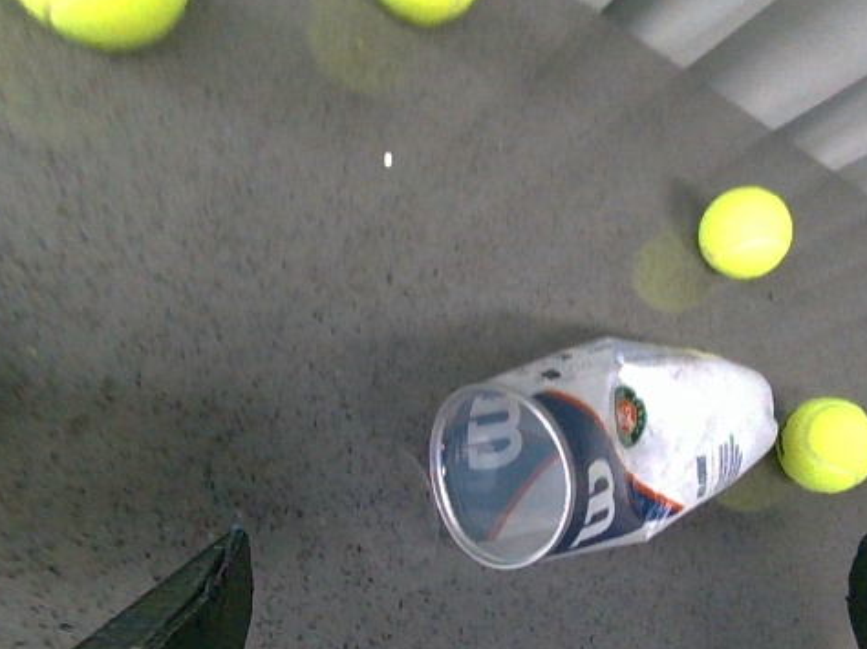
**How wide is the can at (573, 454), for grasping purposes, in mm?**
89

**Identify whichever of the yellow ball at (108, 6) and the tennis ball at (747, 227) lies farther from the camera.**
tennis ball

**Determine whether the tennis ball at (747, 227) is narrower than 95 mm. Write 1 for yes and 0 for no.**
1

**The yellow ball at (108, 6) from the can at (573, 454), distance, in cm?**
24

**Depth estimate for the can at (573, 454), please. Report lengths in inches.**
11

